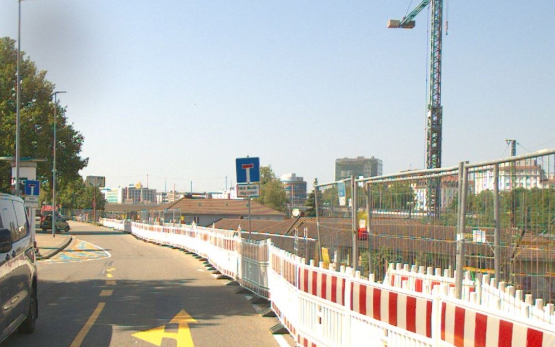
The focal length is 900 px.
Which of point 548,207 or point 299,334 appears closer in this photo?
point 548,207

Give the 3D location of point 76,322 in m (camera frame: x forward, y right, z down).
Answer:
(13.78, -3.14, 2.21)

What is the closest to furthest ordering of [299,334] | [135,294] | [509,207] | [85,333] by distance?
[509,207] < [299,334] < [85,333] < [135,294]

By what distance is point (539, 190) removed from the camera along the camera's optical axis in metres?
5.98

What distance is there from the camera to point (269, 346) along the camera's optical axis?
36.9 ft

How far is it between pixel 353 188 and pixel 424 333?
173 inches

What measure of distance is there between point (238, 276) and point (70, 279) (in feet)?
17.7

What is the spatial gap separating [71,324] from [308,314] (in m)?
4.76

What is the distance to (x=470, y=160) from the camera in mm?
7432

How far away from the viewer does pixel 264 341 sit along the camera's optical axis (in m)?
11.6

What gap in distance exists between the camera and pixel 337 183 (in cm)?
1201

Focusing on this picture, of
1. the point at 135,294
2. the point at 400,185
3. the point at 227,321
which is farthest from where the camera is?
the point at 135,294

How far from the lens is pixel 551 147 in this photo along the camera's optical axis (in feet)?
19.0

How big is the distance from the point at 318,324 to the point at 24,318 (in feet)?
13.8

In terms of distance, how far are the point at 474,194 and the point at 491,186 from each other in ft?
0.96

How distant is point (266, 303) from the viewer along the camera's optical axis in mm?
16759

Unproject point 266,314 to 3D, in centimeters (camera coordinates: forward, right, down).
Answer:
(1462, -18, 220)

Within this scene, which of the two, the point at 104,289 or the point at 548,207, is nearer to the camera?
the point at 548,207

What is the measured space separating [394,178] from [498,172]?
8.44ft

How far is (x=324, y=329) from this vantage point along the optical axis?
30.7ft

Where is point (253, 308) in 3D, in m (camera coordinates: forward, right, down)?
(15.75, -0.42, 2.26)

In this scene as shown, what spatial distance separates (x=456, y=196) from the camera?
773 cm

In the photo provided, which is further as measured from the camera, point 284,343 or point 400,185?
point 284,343
